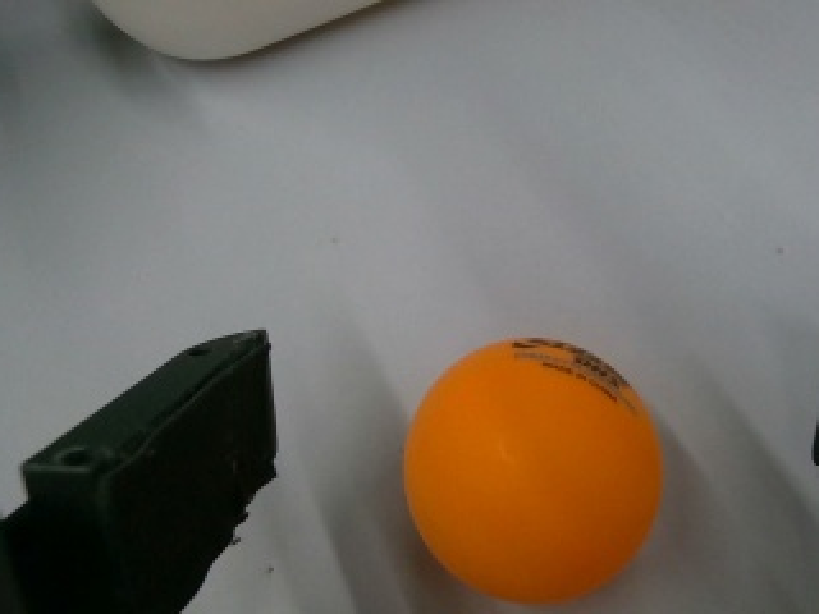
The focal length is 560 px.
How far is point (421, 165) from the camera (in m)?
0.15
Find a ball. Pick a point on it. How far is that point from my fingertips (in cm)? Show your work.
Where the fingertips would meet: at (532, 339), depth: about 11.2 cm
Ball: at (533, 469), depth: about 7.3 cm
Forward = object depth - fingertip depth = 7.3 - 11.2 = -3.9 cm
Right of the fingertips: about -0.3 cm
Down from the fingertips: about 1.5 cm
Distance = sqrt(forward^2 + right^2 + down^2) = sqrt((-3.9)^2 + (-0.3)^2 + 1.5^2) = 4.2 cm
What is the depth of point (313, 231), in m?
0.14
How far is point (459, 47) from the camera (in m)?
0.17
